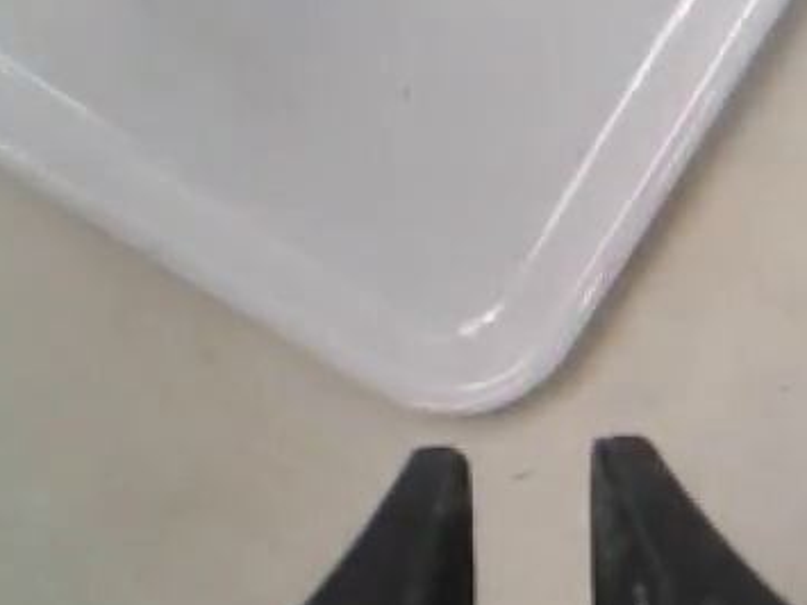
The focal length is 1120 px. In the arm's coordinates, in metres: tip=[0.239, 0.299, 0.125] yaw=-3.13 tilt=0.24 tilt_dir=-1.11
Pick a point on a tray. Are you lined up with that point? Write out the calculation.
Tray: pixel (373, 21)
Spot straight below the gripper: (576, 303)
Gap right in the picture ~ -0.046 m
Gap up in the picture ~ 0.059 m
Picture right, in the arm's axes = (cos(yaw), sin(yaw)) = (cos(-3.13), sin(-3.13)) = (-1.000, -0.012)
Picture up, in the arm's axes = (-sin(yaw), cos(yaw)) = (0.012, -1.000)
Move = gap right * picture right + gap up * picture up = -0.046 * (-1.000, -0.012) + 0.059 * (0.012, -1.000) = (0.047, -0.058) m
Target = tip + move = (0.239, 0.299) + (0.047, -0.058) = (0.286, 0.241) m
Distance to move = sqrt(0.047**2 + (-0.058)**2) = 0.075 m
Lined up (within 0.02 m)? 0.075 >= 0.02, so no
